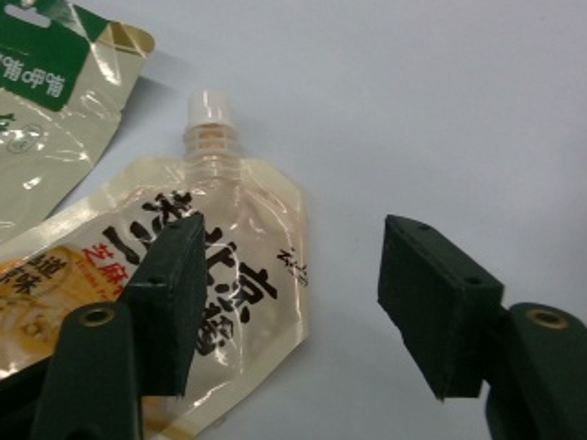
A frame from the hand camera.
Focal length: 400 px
How much distance lies between the point at (525, 367) and the point at (309, 307), point to point (centimeters)? 8.4
How far off is the point at (362, 343) from whoever took this picture (centimeters)? 13.4
Is the distance from the camera to the point at (531, 98) smaller than the distance from the camera to the point at (88, 164)? True or false? false
Distance of the point at (487, 220) from the lens (centimeters)? 16.5
Less than 40 centimeters from the camera: is that where the point at (294, 156) is? True or false? true
Report the depth value at the point at (525, 367). Report lengths in centimeters. 6.0
The point at (362, 343) is how far from the point at (487, 220) (centimeters)? 7.4
